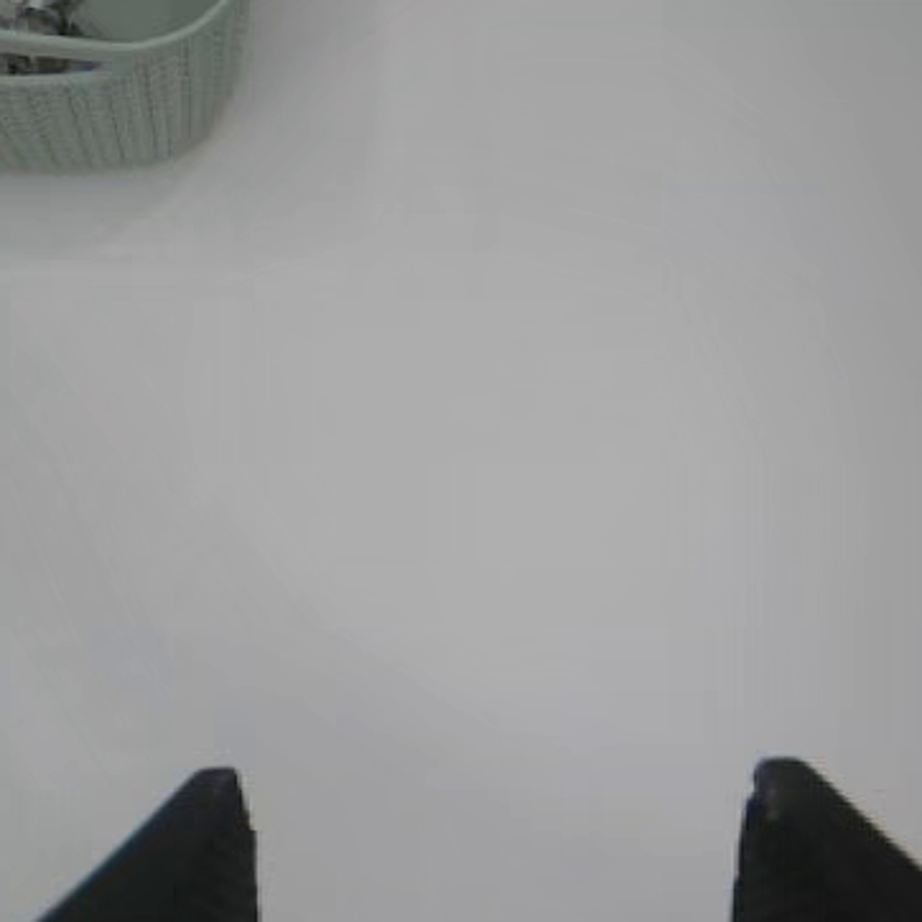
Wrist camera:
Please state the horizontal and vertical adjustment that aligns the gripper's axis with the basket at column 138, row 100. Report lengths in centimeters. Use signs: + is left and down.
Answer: [9.8, -3.7]
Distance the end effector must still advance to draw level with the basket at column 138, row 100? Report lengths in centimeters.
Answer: 28.9
